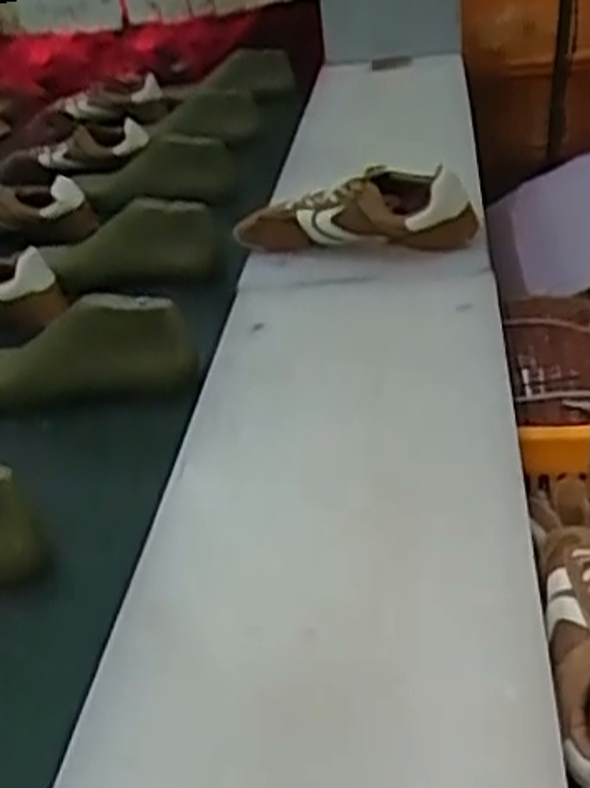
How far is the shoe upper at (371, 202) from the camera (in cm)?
101.9
